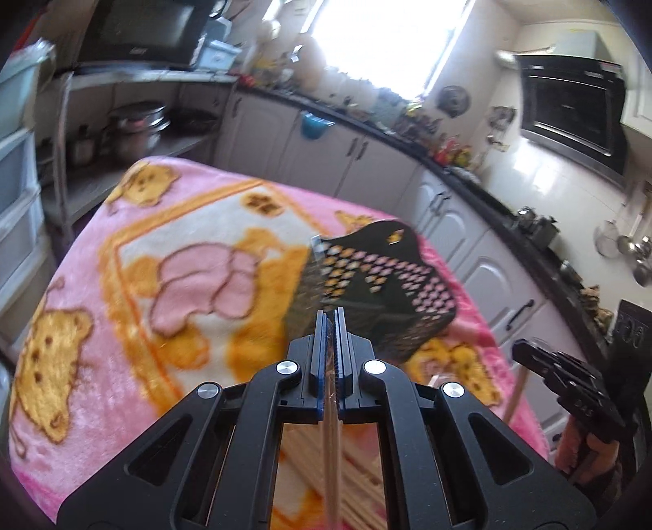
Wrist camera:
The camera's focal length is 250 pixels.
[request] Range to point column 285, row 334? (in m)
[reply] 0.287 m
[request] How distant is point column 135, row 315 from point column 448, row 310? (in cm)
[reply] 36.2 cm
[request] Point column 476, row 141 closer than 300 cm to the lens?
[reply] Yes
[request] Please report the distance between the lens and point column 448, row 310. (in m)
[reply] 0.272 m
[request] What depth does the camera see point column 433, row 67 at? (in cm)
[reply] 153.2 cm
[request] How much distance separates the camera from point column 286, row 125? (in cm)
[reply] 133.0 cm
